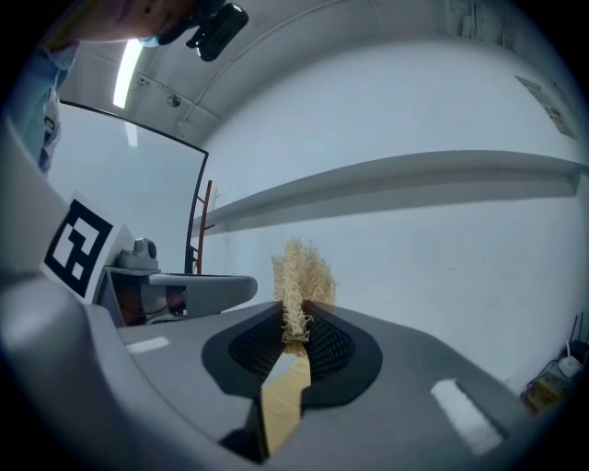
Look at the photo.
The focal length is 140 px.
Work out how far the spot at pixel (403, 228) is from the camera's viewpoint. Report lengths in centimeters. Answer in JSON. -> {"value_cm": 48.7}
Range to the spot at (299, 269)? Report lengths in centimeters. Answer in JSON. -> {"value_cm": 11.9}
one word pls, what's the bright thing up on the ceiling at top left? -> Light
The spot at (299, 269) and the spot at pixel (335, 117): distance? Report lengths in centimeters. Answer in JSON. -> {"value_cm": 80.2}
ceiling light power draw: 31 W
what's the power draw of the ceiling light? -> The ceiling light draws 31 W.
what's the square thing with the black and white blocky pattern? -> It's a printed fiducial marker, like an ArUco tag.
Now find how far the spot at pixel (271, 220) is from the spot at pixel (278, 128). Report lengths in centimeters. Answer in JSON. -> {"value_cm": 62.8}
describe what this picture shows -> A fisheye view from a gripper with black jaws around a bundle of straw-coloured bristles or fibres, in a white-walled room with a patterned marker and part of a person at the left.
